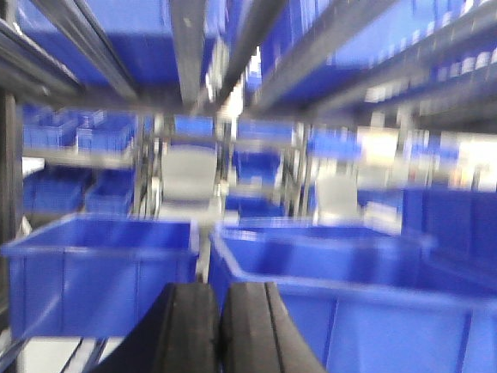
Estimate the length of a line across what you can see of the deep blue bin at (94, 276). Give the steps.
Actual span ~ 32.7 cm
Endpoints: (10, 277), (194, 275)
Span in the image = sqrt((194 - 10)**2 + (277 - 275)**2) = 184 px
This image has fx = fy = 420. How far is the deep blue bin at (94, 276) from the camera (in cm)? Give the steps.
Depth = focal length * actual span / span in the image = 420 * 32.7 / 184 = 74.6 cm
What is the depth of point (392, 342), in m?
0.574
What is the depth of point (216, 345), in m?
0.086
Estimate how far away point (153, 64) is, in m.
0.822
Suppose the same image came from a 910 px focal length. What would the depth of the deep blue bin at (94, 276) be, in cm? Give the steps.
Depth = focal length * actual span / span in the image = 910 * 32.7 / 184 = 161.7 cm
